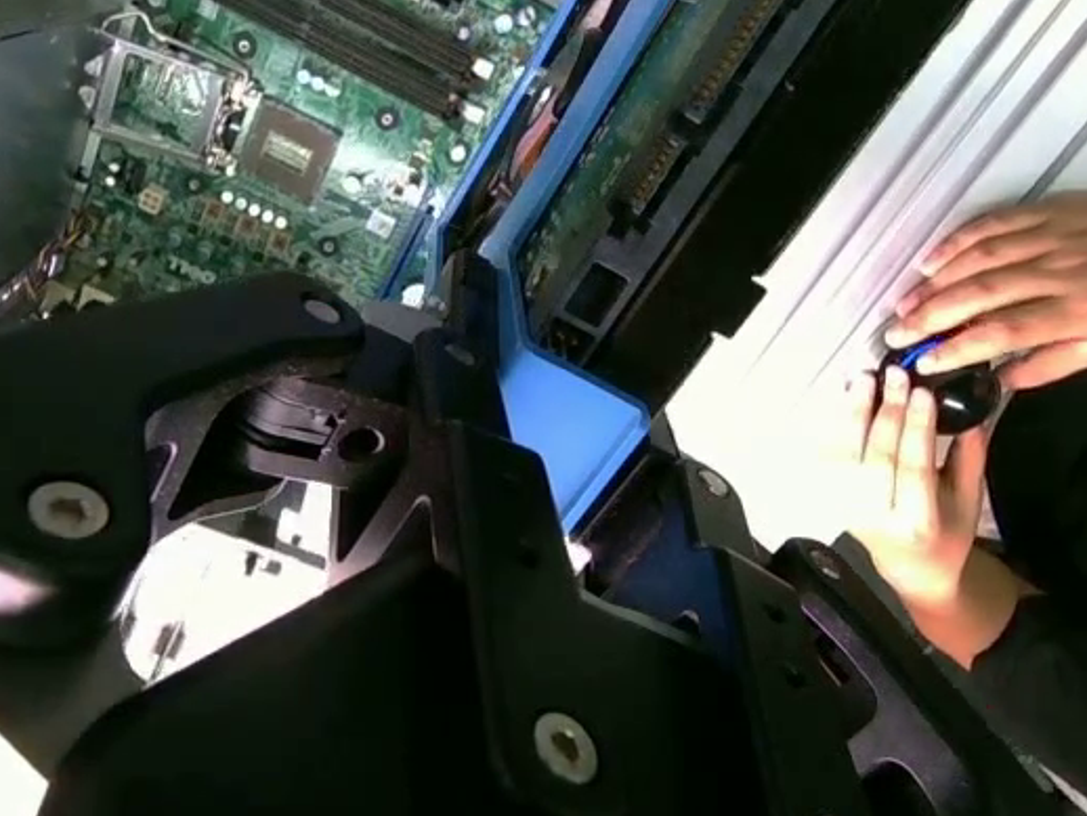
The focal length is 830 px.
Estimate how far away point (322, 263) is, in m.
0.45
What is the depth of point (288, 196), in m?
0.43
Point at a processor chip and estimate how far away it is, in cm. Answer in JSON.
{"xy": [288, 152], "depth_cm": 41.9}
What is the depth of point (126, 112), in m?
0.41
